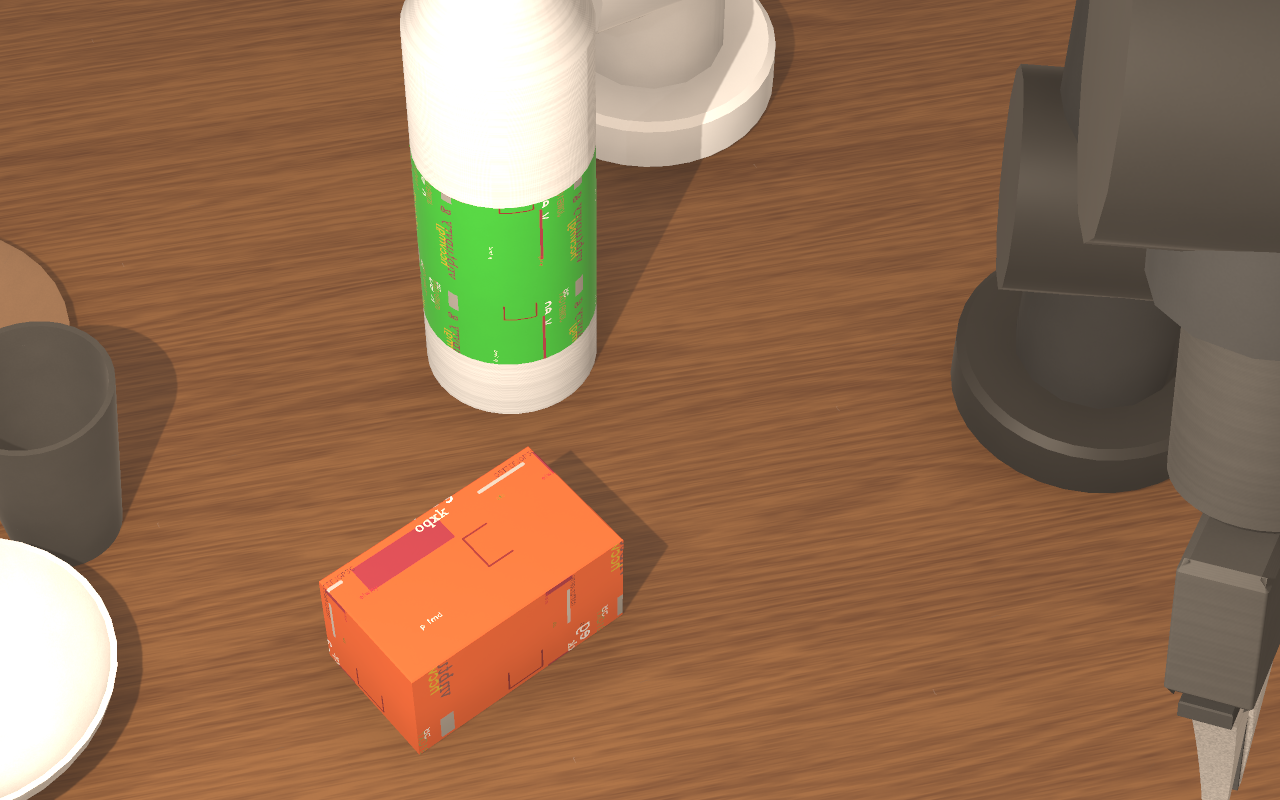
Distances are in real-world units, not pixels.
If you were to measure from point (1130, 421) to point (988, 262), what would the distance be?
0.488ft

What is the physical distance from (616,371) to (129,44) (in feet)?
1.199

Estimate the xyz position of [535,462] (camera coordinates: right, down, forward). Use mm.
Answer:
(-49, 29, 1239)

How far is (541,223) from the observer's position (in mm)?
1229

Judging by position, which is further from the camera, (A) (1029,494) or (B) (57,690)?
(A) (1029,494)

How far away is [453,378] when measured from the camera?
1331 millimetres

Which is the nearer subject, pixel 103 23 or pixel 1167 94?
pixel 1167 94

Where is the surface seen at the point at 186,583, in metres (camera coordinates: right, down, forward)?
(-0.219, 0.089, 1.271)

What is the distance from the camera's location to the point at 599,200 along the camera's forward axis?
1.428m

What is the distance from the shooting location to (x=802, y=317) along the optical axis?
137.8 cm

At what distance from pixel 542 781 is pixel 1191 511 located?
35.4cm

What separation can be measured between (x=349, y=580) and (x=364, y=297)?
23.2cm

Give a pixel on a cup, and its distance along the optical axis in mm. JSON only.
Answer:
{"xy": [46, 410], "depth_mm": 1271}

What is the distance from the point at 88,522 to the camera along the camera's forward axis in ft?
4.103

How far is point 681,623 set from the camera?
49.59 inches

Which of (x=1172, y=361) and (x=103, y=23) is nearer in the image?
(x=1172, y=361)

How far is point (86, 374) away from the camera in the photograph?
124.6cm

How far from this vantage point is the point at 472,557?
1.205 meters
